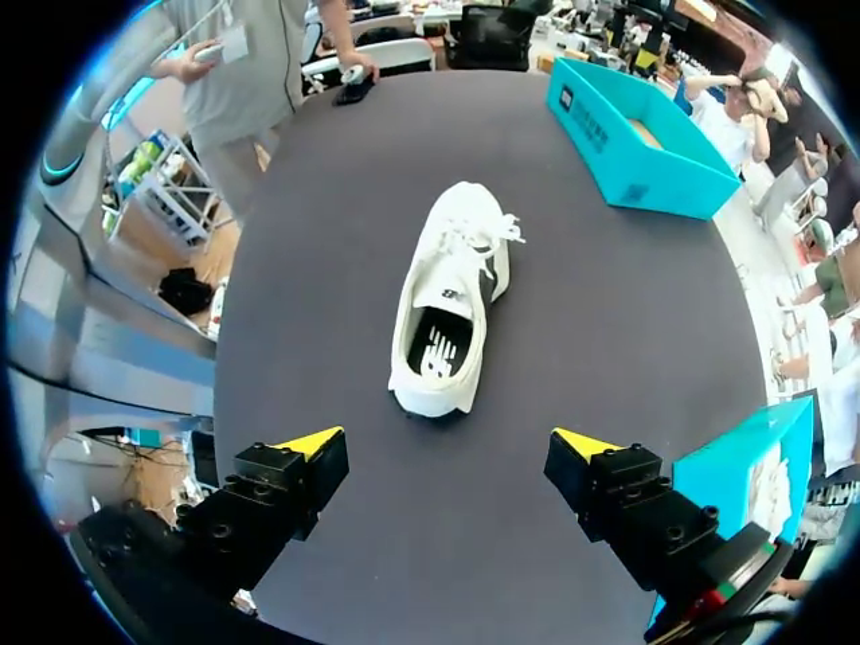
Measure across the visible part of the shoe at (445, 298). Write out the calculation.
True span ≈ 7.5 cm
Endpoints: (404, 286), (485, 311)
Apparent span = √((485 - 404)² + (311 - 286)²) = 85 px
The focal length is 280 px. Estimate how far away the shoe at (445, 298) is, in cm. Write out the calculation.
Distance from the camera = focal length × true span / apparent span = 280 × 7.5 / 85 = 24.7 cm
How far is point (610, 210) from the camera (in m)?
0.381
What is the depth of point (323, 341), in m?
0.329
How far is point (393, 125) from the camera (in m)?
0.458
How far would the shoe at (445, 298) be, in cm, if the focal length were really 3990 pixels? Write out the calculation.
Distance from the camera = focal length × true span / apparent span = 3990 × 7.5 / 85 = 352.1 cm
